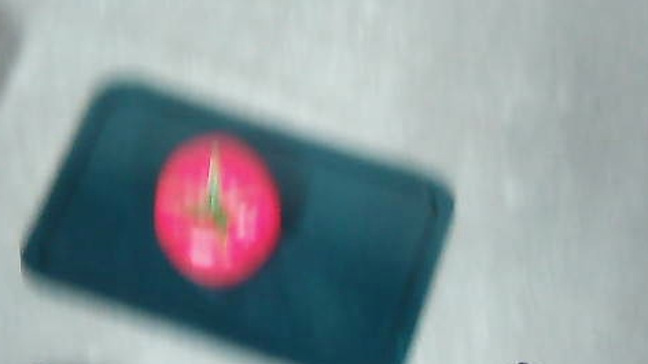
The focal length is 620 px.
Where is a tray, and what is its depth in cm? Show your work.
Pixel: (380, 308)
Opposite edges: (61, 165), (426, 294)
Size in the image = sqrt((426 - 61)**2 + (294 - 165)**2) = 387 px
Actual size ~ 26.3 cm
Depth = focal length * actual size / size in the image = 620 * 26.3 / 387 = 42.1 cm
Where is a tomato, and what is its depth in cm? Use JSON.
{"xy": [217, 209], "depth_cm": 35.3}
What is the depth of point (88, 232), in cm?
42.1
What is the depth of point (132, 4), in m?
0.458
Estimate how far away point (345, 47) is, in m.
0.452
